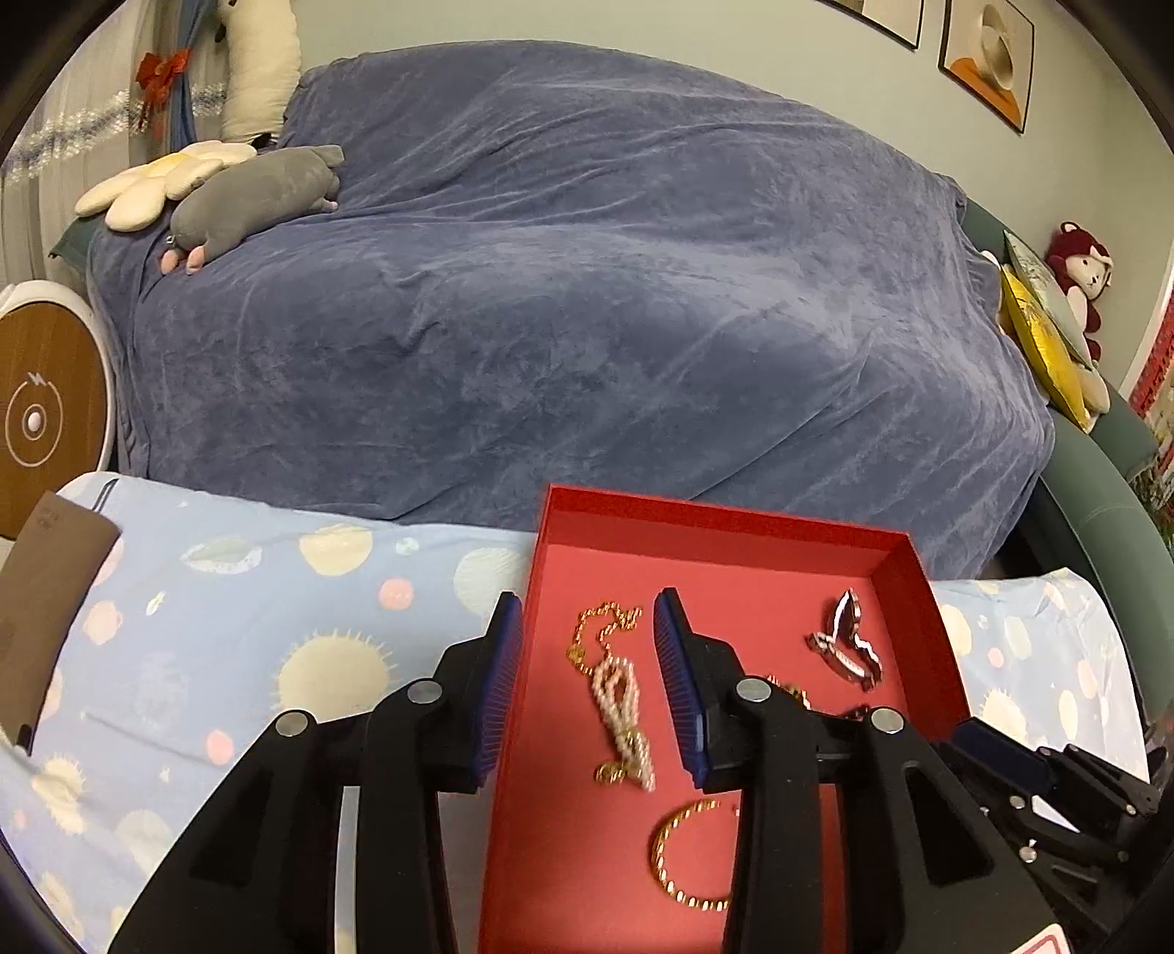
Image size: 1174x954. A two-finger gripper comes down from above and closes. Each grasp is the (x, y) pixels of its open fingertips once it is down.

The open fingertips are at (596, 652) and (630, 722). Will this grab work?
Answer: No

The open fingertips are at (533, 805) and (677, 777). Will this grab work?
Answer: No

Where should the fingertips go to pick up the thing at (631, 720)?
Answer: [[558, 705], [666, 702]]

